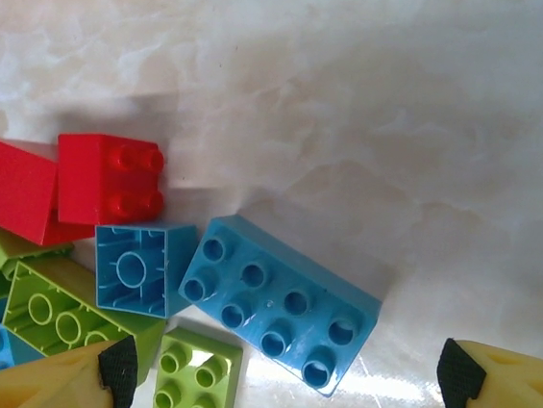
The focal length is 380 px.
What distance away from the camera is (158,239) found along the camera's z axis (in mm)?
140

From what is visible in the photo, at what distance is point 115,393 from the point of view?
0.279 feet

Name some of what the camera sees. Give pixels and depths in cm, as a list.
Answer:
- upturned blue brick (135, 268): 14.1 cm
- long light blue lego (279, 304): 12.3 cm

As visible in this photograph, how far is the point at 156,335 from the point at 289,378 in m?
0.056

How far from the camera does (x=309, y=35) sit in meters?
0.135

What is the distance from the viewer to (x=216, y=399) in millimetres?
142

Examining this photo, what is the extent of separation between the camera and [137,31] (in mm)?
160

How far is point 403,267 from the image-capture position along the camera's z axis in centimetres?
12.6

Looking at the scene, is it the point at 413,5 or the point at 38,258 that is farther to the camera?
the point at 38,258

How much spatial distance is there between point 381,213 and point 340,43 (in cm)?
6.0

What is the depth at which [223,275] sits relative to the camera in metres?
0.129

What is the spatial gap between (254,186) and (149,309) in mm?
59

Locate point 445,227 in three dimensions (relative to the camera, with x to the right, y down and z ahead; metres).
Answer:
(0.057, 0.008, 0.121)

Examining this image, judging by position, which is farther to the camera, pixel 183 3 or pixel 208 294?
pixel 183 3

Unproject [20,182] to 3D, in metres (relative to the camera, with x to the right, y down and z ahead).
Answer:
(-0.093, -0.008, 0.143)

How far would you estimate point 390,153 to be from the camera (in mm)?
127

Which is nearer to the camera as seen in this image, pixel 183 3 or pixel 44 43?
pixel 183 3

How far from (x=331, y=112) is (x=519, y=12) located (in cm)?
6.3
